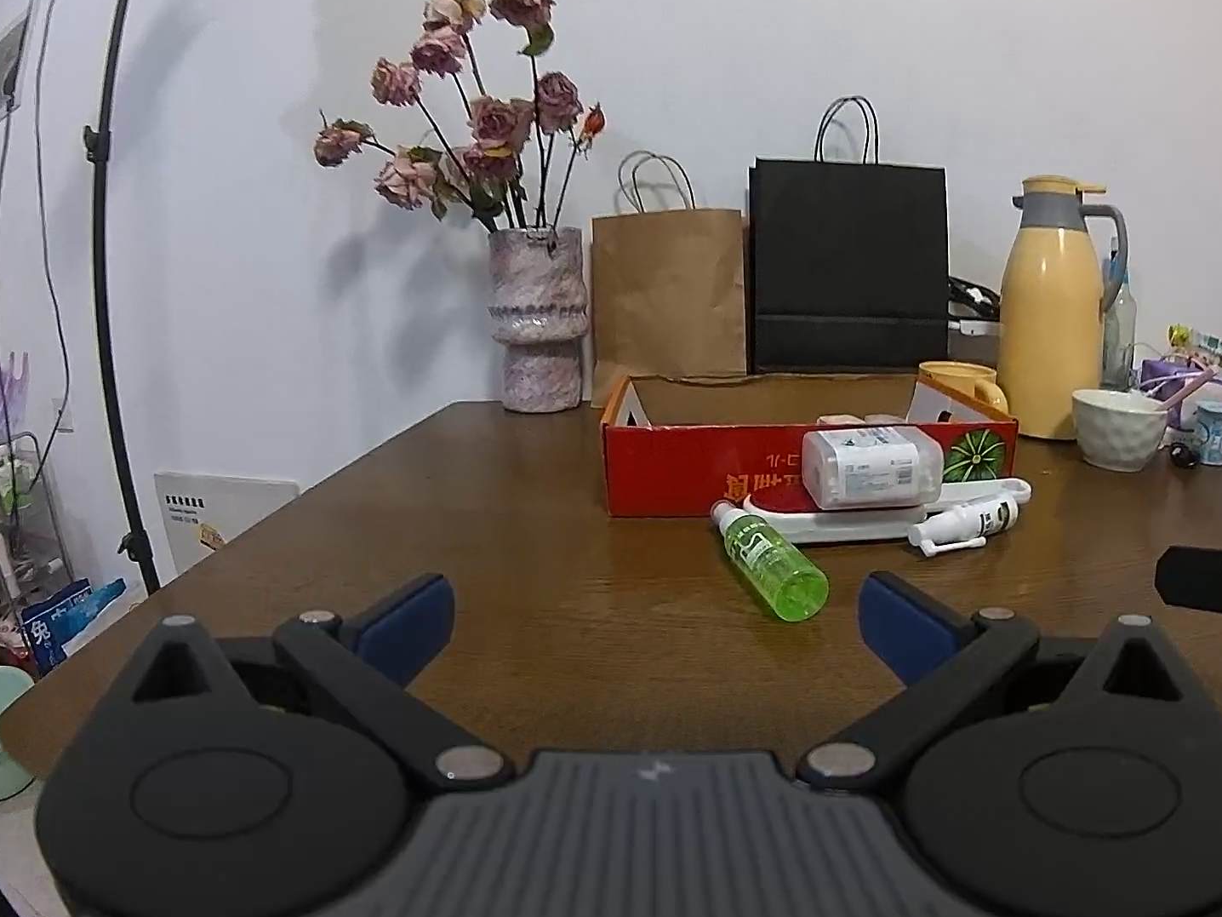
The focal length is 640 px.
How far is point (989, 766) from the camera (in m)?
0.053
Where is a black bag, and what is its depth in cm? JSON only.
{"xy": [847, 271], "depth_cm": 74.7}
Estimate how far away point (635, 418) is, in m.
0.601
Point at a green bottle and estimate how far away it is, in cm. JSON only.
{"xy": [771, 564], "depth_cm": 33.3}
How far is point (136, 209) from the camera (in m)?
0.900
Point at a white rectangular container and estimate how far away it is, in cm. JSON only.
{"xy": [870, 457], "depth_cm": 38.4}
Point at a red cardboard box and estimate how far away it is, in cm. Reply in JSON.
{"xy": [686, 467], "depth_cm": 45.8}
